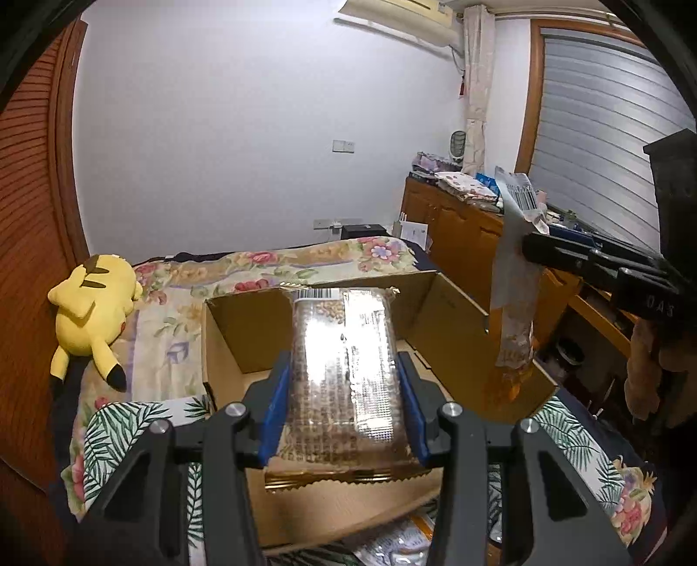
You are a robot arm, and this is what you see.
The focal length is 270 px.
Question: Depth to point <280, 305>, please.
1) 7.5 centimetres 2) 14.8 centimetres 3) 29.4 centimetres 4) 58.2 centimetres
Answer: 3

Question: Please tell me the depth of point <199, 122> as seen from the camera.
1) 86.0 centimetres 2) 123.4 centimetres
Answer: 2

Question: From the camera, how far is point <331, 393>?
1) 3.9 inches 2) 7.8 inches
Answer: 1

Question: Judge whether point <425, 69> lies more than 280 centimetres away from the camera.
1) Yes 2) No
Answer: 2

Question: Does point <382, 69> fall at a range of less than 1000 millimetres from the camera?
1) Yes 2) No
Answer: 2

